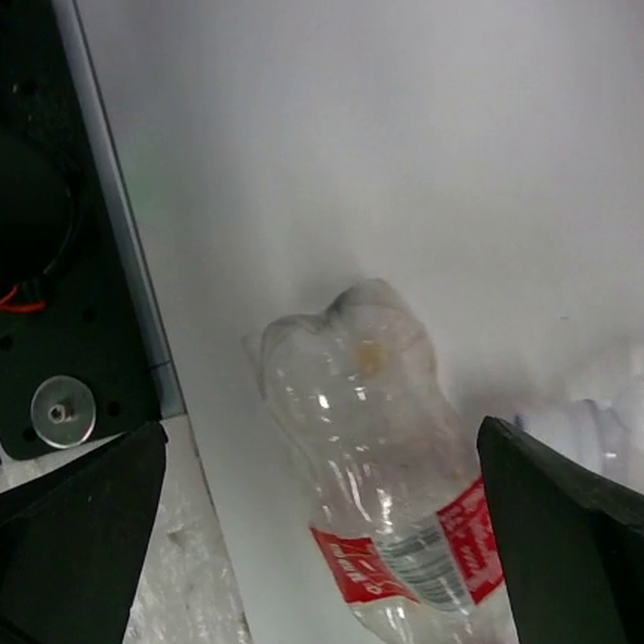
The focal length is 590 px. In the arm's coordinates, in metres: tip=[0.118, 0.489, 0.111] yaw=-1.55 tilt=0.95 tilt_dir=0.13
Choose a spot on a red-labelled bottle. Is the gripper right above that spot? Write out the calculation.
Red-labelled bottle: at (383, 443)
Where the gripper would land: (337, 428)
Error right in the picture ≈ 0.013 m
Error up in the picture ≈ -0.004 m
Picture right, in the arm's axes = (cos(yaw), sin(yaw)) = (cos(-1.55), sin(-1.55)) = (0.021, -1.000)
Picture up, in the arm's axes = (-sin(yaw), cos(yaw)) = (1.000, 0.021)
Move = error right * picture right + error up * picture up = 0.013 * (0.021, -1.000) + (-0.004) * (1.000, 0.021) = (-0.004, -0.013) m
New position = tip + move = (0.118, 0.489) + (-0.004, -0.013) = (0.114, 0.476) m
Length of the move = sqrt((-0.004)^2 + (-0.013)^2) = 0.014 m
Lined up (within 0.02 m)? 0.014 < 0.02, so yes
